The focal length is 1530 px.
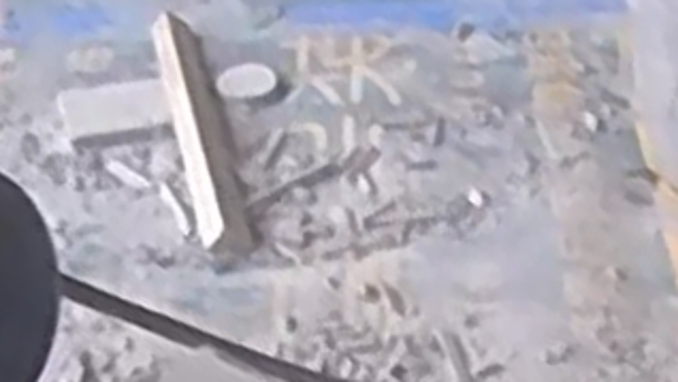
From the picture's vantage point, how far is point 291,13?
1.134 metres

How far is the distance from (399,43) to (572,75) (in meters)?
0.131

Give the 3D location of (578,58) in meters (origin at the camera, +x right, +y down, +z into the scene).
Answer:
(0.167, -0.092, 1.058)

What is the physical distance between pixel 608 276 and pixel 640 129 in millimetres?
161

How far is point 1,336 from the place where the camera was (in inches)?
13.70

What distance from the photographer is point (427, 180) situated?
955mm

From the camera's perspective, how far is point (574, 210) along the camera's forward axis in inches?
36.32

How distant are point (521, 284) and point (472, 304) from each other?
0.103 ft

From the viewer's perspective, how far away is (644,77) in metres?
0.938

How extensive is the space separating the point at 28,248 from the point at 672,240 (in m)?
0.608

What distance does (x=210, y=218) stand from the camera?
3.018 ft

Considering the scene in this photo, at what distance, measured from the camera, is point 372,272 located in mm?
883

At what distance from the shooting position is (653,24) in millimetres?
879

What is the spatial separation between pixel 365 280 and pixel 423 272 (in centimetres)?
3.3

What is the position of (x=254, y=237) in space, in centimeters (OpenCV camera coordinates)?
(-5.0, 2.8, 91.4)

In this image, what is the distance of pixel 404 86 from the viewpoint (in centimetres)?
104.6

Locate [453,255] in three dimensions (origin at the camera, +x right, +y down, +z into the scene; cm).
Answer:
(6.6, 3.7, 89.0)

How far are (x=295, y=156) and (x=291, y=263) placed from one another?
0.110 meters
